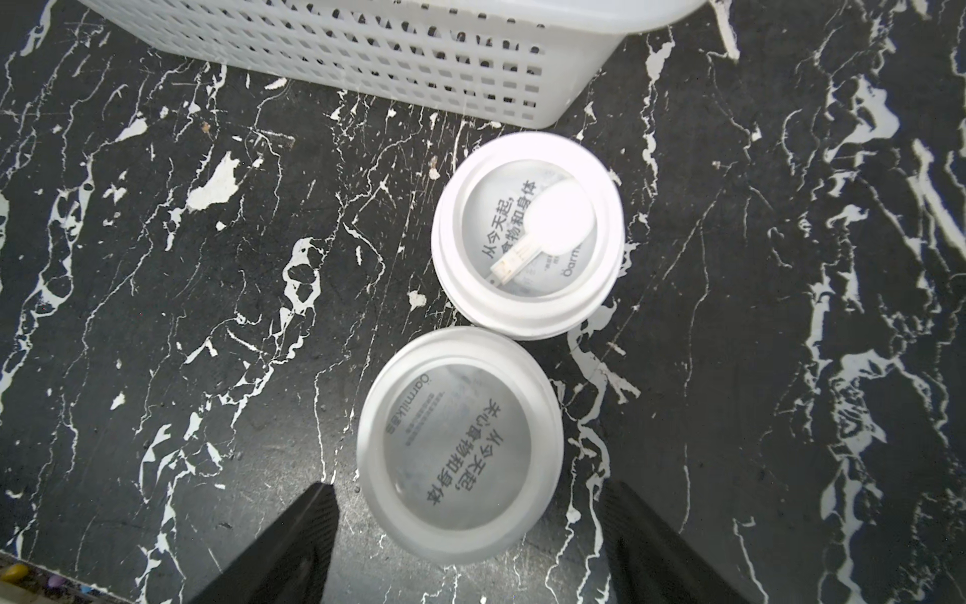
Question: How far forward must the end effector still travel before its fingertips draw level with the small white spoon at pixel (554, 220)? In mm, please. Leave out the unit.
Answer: 64

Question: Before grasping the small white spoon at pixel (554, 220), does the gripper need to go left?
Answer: nope

